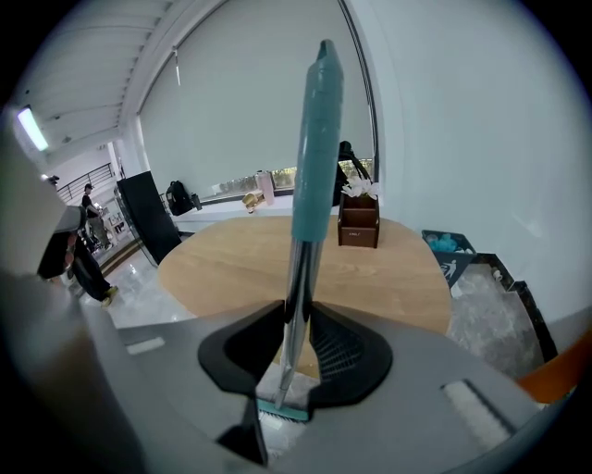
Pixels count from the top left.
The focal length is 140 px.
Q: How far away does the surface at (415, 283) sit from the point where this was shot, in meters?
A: 0.216 m
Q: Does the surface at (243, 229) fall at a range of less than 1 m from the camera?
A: Yes
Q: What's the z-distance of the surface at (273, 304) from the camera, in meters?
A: 0.098 m
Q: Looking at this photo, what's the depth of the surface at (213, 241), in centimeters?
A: 54.8 cm
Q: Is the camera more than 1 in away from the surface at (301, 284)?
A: Yes
